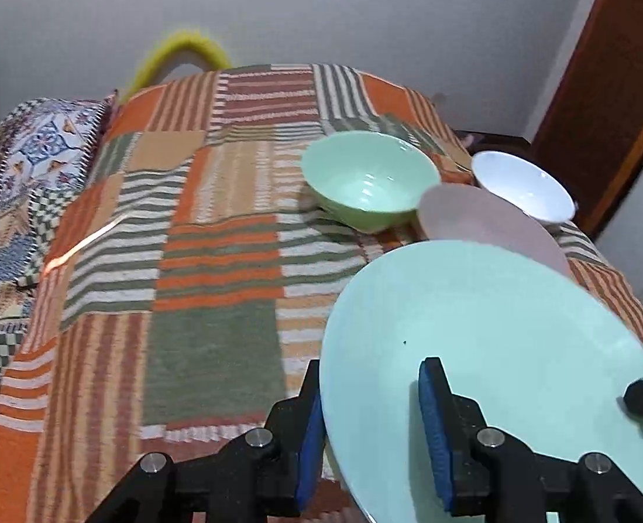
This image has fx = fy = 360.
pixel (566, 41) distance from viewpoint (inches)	61
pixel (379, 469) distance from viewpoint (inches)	3
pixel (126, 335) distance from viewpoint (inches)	10
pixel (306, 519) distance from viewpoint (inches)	7
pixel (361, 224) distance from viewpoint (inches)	13
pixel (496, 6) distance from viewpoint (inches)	53
